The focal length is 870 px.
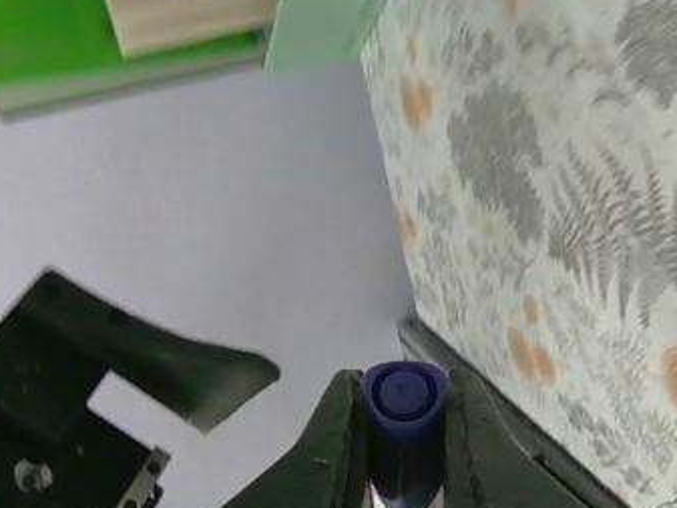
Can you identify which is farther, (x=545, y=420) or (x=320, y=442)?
(x=545, y=420)

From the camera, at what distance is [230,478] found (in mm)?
960

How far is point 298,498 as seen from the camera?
0.09 metres

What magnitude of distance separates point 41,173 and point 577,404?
0.55m

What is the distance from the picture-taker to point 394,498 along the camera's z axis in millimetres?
140

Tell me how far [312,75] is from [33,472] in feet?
1.96

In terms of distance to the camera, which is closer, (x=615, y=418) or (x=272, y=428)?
(x=615, y=418)

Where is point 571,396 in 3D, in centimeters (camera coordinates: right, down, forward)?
(15.2, 9.3, 55.1)

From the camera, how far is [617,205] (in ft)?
1.39

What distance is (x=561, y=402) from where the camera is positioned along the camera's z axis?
57.0 cm

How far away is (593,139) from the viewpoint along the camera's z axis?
0.43m

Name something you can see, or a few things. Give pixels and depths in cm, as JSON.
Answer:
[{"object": "marker", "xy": [408, 484], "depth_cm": 13.6}]

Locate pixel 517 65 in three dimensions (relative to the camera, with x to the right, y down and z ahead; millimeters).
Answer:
(102, -107, 487)

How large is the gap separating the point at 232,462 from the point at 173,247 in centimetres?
24.8

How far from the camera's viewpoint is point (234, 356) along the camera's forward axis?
13.71 inches

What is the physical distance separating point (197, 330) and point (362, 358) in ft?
0.61

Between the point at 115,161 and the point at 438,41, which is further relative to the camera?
the point at 115,161

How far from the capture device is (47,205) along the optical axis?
33.46 inches
